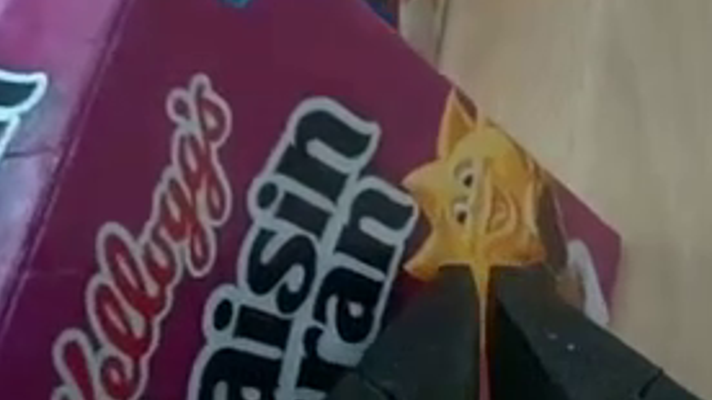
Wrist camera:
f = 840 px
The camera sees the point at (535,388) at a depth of 7.8 cm.
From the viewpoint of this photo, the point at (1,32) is 7.6 cm away.
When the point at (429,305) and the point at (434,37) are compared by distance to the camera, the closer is the point at (429,305).
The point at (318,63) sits 9.0 cm from the camera.
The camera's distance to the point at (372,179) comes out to 9.6 cm.
